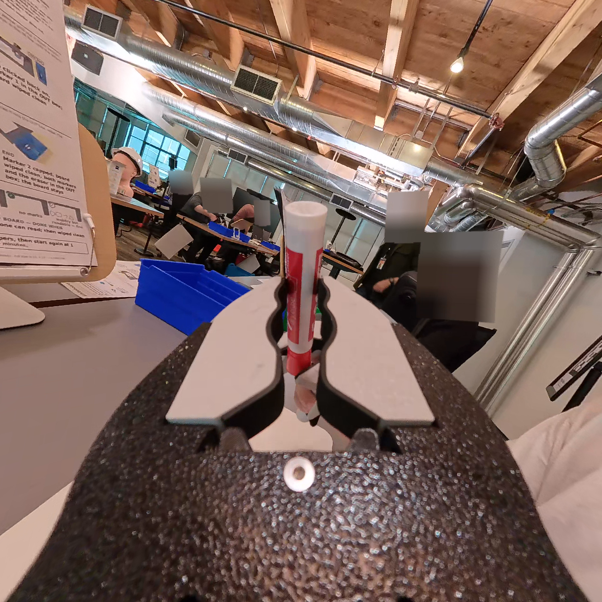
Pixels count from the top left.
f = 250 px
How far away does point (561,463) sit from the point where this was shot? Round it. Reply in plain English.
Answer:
Maybe 0.3 metres.
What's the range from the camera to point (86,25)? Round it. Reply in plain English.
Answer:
I'd estimate 3.7 metres.
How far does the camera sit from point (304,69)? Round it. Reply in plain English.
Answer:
It's 3.3 metres away.
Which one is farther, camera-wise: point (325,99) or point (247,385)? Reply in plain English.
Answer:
Point (325,99) lies farther out.
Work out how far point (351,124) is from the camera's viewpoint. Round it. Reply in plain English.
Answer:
Roughly 3.4 metres.
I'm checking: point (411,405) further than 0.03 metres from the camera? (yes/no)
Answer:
yes
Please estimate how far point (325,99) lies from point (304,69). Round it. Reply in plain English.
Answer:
Best guess: 0.6 metres.
